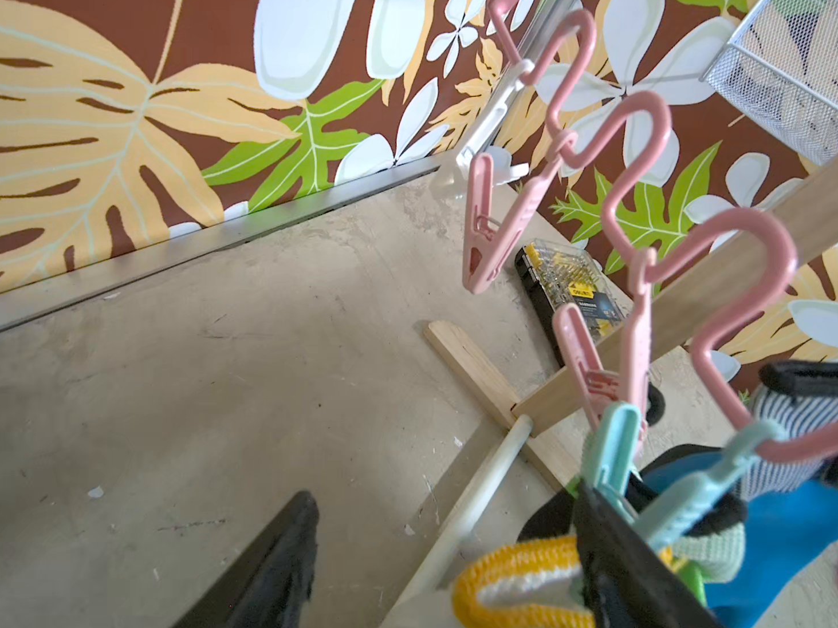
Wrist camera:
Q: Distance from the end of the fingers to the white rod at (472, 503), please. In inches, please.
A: About 7.4 in from the white rod at (472, 503).
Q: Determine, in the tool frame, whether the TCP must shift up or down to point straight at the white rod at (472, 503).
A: Move down.
